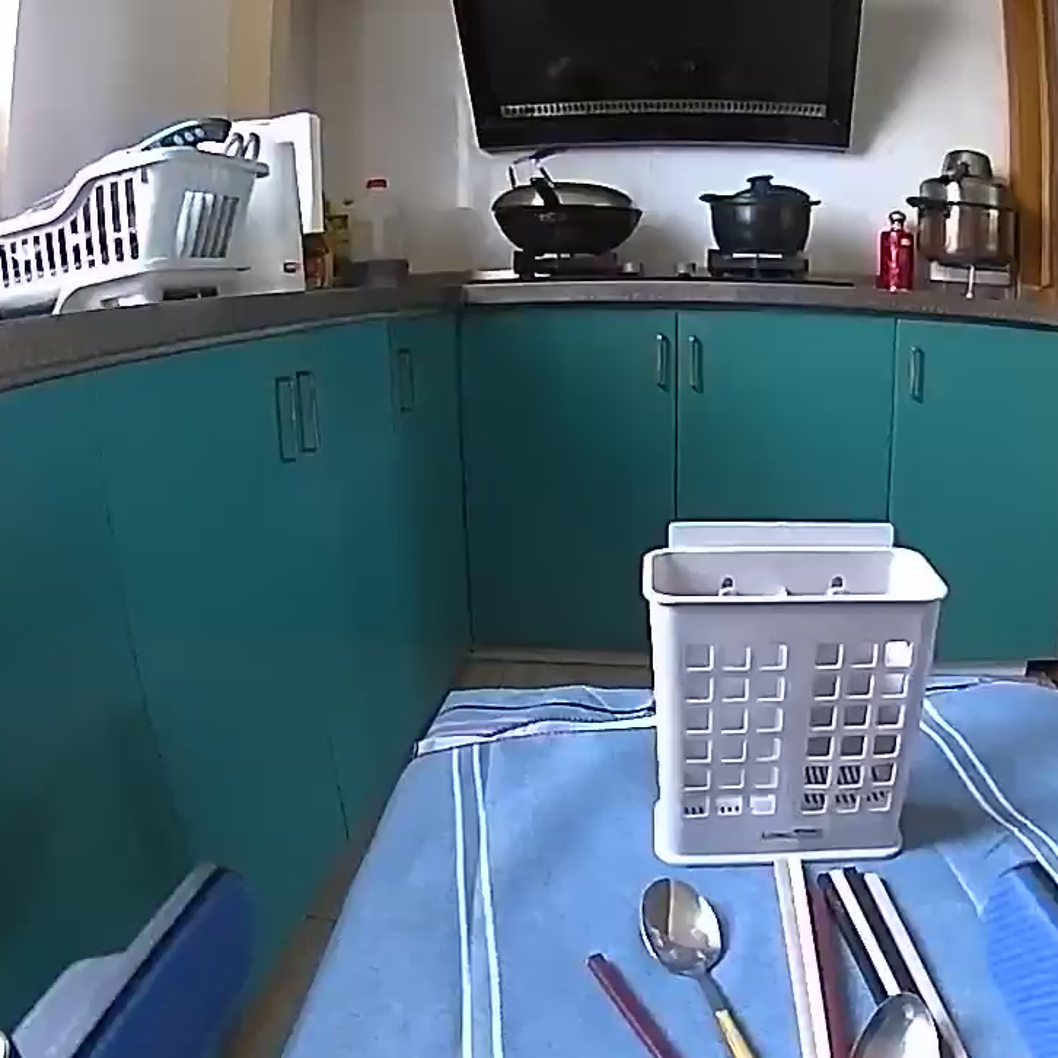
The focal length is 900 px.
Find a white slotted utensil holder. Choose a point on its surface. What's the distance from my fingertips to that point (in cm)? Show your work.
Where the fingertips would meet: pixel (613, 849), depth ≈ 13.1 cm
White slotted utensil holder: pixel (786, 710), depth ≈ 43.4 cm
Forward = object depth − fingertip depth = 43.4 − 13.1 = 30.3 cm
Right of the fingertips ≈ 8.4 cm
Down from the fingertips ≈ 1.2 cm
Distance = √(forward² + right² + down²) = √(30.3² + 8.4² + 1.2²) = 31.5 cm
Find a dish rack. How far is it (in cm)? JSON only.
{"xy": [93, 236], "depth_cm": 78.9}
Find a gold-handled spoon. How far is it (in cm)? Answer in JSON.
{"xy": [697, 961], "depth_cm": 39.2}
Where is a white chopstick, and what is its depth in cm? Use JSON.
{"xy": [815, 1045], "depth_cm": 34.0}
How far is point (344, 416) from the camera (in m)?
1.146
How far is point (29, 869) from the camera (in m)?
0.545
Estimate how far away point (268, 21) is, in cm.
152.2
